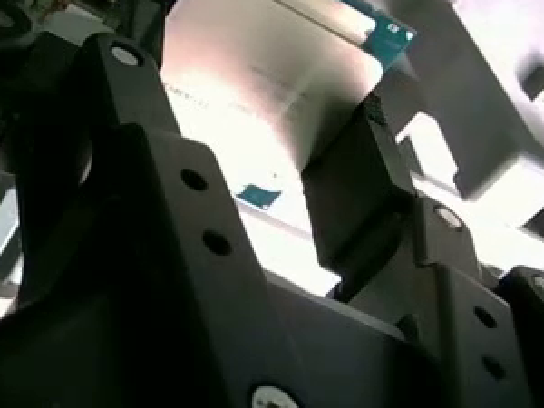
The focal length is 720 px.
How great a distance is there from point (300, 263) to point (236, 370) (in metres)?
0.421

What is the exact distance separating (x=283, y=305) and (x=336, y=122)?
70 mm

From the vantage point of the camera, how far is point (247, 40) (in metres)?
0.139

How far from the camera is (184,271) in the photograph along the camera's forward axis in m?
0.074

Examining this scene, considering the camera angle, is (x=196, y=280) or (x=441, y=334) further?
(x=441, y=334)

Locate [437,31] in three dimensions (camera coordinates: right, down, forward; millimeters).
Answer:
(80, -85, 356)

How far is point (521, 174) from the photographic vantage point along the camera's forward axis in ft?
0.875

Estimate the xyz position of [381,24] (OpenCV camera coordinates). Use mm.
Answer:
(22, -37, 149)

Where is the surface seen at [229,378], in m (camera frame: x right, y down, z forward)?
(-0.004, 0.015, 0.066)

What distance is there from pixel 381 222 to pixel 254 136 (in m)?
0.033

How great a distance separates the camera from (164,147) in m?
0.090

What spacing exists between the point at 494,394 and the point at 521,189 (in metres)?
0.196

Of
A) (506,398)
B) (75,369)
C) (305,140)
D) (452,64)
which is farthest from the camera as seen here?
(452,64)

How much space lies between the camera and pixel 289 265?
1.599 ft

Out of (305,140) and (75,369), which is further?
(305,140)

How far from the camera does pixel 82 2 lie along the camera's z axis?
317 mm

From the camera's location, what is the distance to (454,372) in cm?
8.8

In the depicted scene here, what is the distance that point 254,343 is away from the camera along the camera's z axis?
0.072 m

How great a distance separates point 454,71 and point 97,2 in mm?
165

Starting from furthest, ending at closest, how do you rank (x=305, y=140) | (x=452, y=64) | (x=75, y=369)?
(x=452, y=64)
(x=305, y=140)
(x=75, y=369)

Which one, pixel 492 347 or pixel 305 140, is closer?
pixel 492 347

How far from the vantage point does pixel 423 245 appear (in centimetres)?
11.6

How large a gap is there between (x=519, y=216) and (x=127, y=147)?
8.66 inches
